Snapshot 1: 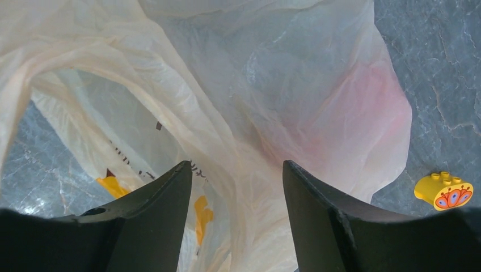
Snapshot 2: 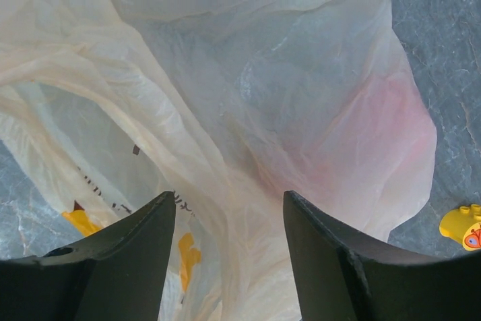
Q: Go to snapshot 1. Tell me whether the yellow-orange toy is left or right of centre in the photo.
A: right
